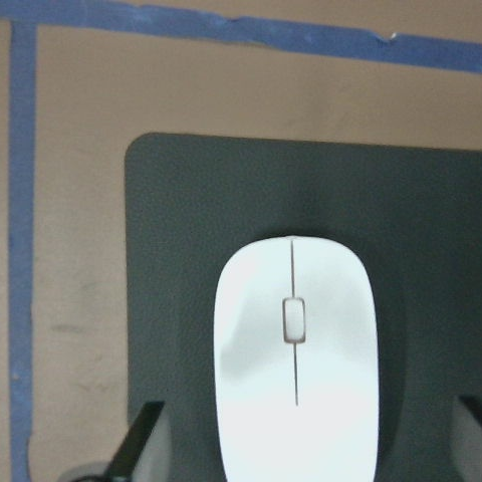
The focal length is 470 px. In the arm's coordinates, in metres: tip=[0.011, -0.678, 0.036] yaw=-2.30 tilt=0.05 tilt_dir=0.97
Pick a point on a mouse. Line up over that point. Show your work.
Mouse: at (296, 352)
Going straight down, the gripper lands at: (307, 404)
Error right in the image ~ -0.003 m
Error up in the image ~ 0.019 m
Image right, in the arm's axes = (cos(yaw), sin(yaw)) = (cos(-2.30), sin(-2.30)) = (-0.666, -0.746)
Image up, in the arm's axes = (-sin(yaw), cos(yaw)) = (0.746, -0.666)
Move = error right * image right + error up * image up = -0.003 * (-0.666, -0.746) + 0.019 * (0.746, -0.666) = (0.016, -0.010) m
Target = tip + move = (0.011, -0.678) + (0.016, -0.010) = (0.027, -0.688) m
Distance to move = sqrt(0.016**2 + (-0.010)**2) = 0.019 m
Lined up to begin with (within 0.02 m)? 0.019 < 0.02, so yes
